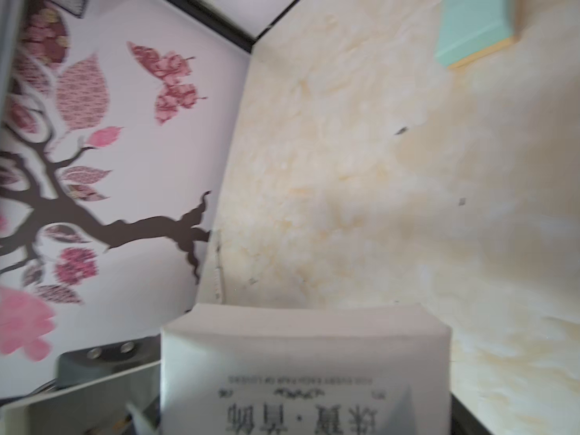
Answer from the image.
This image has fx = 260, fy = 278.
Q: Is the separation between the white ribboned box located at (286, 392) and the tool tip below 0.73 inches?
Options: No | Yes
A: No
